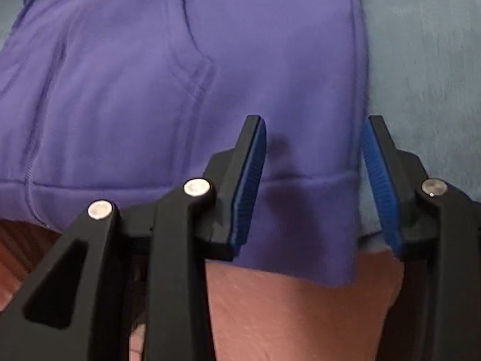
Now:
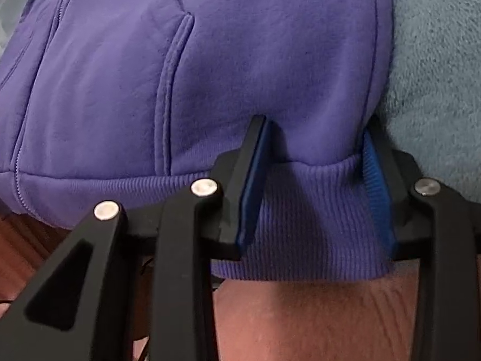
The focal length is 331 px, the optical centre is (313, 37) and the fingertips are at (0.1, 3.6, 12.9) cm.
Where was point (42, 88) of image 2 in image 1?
[60, 108]
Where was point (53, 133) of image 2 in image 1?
[76, 150]
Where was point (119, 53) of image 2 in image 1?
[146, 87]
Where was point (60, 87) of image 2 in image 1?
[82, 111]
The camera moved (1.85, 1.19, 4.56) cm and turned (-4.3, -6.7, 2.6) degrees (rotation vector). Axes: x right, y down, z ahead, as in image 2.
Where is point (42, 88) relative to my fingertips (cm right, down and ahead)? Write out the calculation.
Match in image 1: (60, 108)
Lens distortion: too large to triangulate
Estimated depth ≈ 16.7 cm
Right of the camera ≈ -18.5 cm
Down from the camera ≈ 3.5 cm
From the fingertips = (right, down, depth) - fingertips = (-18.5, 3.5, 16.7) - (0.1, 3.6, 12.9) = (-18.6, -0.1, 3.8) cm
Between the fingers? no
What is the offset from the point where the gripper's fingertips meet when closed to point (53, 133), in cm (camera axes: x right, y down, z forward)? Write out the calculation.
Match in image 1: (76, 150)
Lens distortion: too large to triangulate
Estimated depth ≈ 14.0 cm
Right of the camera ≈ -14.9 cm
Down from the camera ≈ 5.5 cm
From the fingertips = (right, down, depth) - fingertips = (-14.9, 5.5, 14.0) - (0.1, 3.6, 12.9) = (-15.0, 1.9, 1.1) cm
Between the fingers? no
